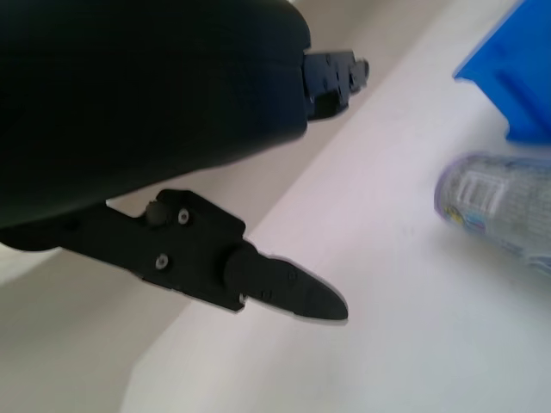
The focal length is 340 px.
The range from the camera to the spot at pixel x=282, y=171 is 530 millimeters.
